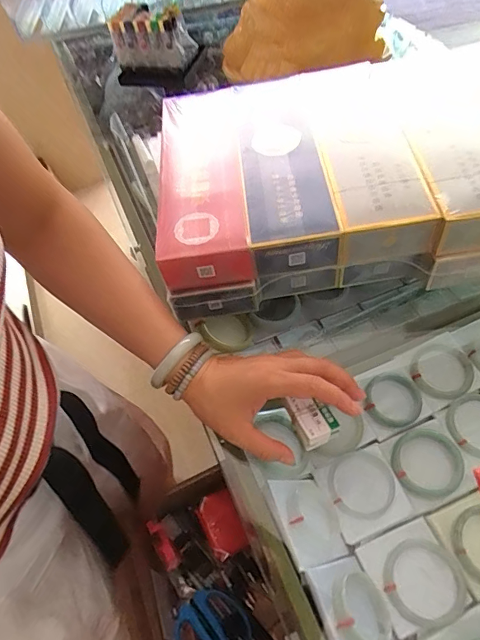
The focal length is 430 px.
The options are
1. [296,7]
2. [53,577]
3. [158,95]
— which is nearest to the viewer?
[53,577]

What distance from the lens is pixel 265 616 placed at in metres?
0.596

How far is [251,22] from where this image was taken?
0.631 m

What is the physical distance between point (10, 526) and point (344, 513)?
0.303m

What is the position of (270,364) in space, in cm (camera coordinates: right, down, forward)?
(2.7, 3.9, 38.3)

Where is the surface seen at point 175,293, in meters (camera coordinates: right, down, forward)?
(-0.066, -0.027, 0.450)

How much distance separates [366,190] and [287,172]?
3.29 inches

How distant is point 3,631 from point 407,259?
510mm

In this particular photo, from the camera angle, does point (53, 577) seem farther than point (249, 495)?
Yes

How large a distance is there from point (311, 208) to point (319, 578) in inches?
13.08

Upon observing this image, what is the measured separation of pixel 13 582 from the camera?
15.22 inches

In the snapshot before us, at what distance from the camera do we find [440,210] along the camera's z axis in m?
0.396

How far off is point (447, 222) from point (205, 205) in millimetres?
232

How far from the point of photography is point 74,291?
39.7cm

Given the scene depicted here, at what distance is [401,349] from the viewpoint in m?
0.541

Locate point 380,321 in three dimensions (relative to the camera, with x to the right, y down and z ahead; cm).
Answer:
(18.4, 0.2, 56.9)

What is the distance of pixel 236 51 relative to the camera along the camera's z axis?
67.9cm

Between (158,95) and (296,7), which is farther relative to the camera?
(158,95)

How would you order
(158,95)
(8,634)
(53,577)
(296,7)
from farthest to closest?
(158,95) → (296,7) → (53,577) → (8,634)

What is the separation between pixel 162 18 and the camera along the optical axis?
682 millimetres

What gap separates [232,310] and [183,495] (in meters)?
0.356

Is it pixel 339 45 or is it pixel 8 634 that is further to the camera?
pixel 339 45

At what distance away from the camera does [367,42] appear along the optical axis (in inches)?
26.50
